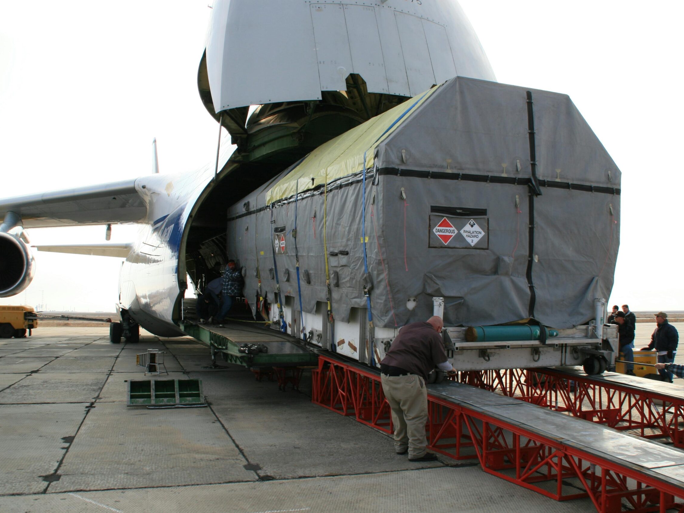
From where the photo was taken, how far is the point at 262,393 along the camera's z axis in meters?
9.51

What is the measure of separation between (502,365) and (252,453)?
9.19 feet

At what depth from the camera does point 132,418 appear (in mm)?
7503

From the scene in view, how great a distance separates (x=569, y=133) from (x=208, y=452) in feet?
17.4

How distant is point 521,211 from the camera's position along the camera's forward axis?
6609 mm

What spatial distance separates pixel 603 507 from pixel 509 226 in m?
3.23

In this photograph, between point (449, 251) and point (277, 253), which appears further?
point (277, 253)

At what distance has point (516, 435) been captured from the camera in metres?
4.92

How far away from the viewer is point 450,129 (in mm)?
6398

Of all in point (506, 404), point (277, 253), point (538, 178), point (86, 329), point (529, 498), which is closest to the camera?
point (529, 498)

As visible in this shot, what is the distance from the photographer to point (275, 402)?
28.9 ft

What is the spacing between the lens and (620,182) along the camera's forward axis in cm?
722

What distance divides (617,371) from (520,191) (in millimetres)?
5967

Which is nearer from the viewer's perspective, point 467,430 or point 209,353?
point 467,430

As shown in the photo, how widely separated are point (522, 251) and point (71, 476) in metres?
4.97

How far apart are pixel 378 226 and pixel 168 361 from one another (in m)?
9.49

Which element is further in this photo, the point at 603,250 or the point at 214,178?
the point at 214,178

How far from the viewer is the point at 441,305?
623 cm

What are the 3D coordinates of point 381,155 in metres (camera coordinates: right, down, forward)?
(0.41, -1.03, 6.07)

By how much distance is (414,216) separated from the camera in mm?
6173

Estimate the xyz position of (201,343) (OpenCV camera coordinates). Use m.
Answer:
(-4.55, 2.83, 19.36)

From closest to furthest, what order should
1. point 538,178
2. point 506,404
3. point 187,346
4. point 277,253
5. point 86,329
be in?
point 506,404 < point 538,178 < point 277,253 < point 187,346 < point 86,329

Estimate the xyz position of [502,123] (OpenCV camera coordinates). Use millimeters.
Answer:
(1775, -1480, 6610)
